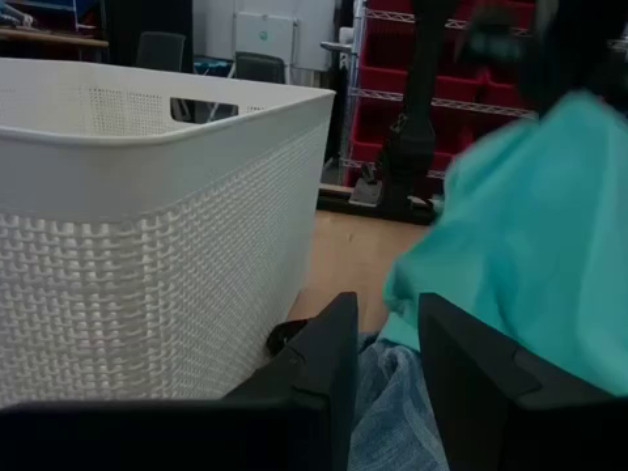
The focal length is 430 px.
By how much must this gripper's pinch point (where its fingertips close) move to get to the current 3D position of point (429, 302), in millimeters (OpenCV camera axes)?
(6, -5, -11)

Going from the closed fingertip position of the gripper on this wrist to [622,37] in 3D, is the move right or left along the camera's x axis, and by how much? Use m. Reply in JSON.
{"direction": "right", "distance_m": 0.223}

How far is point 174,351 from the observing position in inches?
6.35

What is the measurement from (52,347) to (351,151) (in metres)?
2.040

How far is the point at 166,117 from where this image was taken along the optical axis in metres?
0.478

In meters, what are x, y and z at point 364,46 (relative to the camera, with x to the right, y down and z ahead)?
(0.236, -0.872, 1.943)

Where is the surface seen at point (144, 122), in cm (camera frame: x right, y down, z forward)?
(-18.4, -12.4, 48.3)

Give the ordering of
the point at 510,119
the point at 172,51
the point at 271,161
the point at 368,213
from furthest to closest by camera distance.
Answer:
the point at 172,51
the point at 510,119
the point at 368,213
the point at 271,161

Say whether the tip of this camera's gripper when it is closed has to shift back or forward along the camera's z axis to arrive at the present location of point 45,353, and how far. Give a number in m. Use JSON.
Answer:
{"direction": "forward", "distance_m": 0.033}

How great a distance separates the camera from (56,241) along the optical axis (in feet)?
0.402

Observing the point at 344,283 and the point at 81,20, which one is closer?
the point at 344,283

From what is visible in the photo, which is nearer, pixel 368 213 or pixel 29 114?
pixel 29 114

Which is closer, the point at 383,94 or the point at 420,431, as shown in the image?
the point at 420,431

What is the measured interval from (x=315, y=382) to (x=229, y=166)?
0.128 metres

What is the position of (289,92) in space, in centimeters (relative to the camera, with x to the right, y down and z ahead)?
(-2.4, -14.8, 44.2)

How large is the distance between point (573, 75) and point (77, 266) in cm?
35.6

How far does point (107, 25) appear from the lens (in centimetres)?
351.1

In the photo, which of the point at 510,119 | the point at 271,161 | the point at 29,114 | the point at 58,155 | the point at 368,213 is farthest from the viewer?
the point at 510,119

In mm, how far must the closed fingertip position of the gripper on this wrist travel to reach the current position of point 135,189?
76

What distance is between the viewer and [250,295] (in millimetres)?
264

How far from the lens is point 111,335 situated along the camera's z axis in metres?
0.135

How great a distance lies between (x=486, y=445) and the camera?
6.5 cm

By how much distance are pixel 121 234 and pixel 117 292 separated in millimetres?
19

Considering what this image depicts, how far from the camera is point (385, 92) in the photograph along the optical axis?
196.4 cm

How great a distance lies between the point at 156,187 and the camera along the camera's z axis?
4.88 inches

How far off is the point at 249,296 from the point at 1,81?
1.032ft

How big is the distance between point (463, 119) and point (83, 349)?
6.680ft
